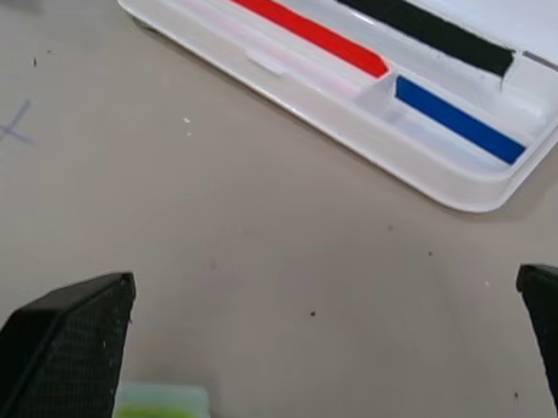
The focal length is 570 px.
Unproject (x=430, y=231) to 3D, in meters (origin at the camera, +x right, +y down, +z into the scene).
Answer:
(0.053, 0.008, 0.198)

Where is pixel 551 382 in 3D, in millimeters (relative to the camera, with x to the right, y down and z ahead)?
(43, 28, 88)

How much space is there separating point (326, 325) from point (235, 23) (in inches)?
6.78

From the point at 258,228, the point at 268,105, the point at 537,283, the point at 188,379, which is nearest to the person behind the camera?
the point at 537,283

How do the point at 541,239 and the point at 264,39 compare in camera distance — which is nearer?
the point at 541,239

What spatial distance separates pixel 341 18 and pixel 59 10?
0.453ft

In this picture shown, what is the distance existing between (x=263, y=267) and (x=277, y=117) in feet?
0.26

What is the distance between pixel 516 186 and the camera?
20.7cm

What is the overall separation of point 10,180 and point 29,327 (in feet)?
0.46

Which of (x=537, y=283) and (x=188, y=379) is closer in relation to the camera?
(x=537, y=283)

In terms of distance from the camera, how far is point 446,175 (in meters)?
0.20

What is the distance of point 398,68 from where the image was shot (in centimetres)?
23.9

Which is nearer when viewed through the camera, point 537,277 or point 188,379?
point 537,277

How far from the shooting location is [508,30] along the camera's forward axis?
0.833ft

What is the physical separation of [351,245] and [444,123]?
0.08 metres

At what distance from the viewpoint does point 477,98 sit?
254mm

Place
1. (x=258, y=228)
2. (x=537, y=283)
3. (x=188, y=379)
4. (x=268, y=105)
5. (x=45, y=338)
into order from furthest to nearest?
(x=268, y=105) > (x=258, y=228) > (x=188, y=379) > (x=537, y=283) > (x=45, y=338)

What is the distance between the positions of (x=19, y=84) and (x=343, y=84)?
0.14m

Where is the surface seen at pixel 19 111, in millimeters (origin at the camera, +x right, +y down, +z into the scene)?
(-100, -37, 223)

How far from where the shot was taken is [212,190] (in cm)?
20.5

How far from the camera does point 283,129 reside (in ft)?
0.76

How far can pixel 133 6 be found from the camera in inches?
10.40

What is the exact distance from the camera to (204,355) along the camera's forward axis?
15.4cm
